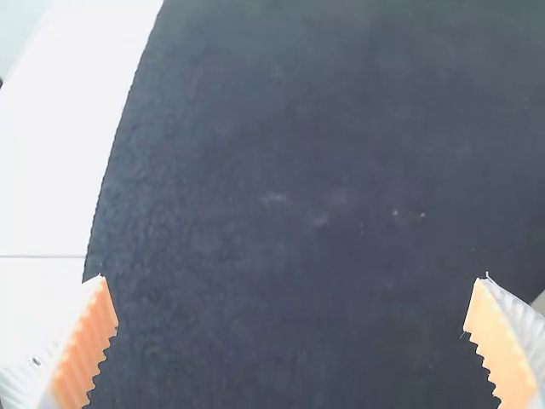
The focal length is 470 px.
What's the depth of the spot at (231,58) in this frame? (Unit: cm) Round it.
55 cm

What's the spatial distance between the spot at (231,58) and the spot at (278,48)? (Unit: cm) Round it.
6 cm

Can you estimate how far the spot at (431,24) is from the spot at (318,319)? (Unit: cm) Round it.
45 cm

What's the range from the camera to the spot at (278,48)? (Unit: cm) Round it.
56 cm

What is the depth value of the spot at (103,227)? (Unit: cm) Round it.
42 cm

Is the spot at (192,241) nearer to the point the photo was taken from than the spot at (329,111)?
yep

